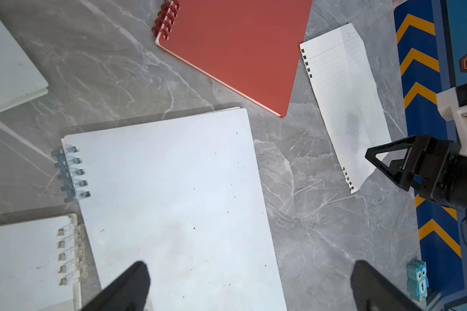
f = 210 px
(1) If the loose lined page slid into the red-orange notebook, which way would the red-orange notebook get knocked from the camera's view, left or right? Answer in JSON.
Solution: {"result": "left"}
(2) If the red-orange notebook and the loose lined page were swept rightward together in the camera's view, which of the loose lined page or the red-orange notebook would be at the back, liable to be bumped from behind? Answer in JSON.
Solution: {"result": "the red-orange notebook"}
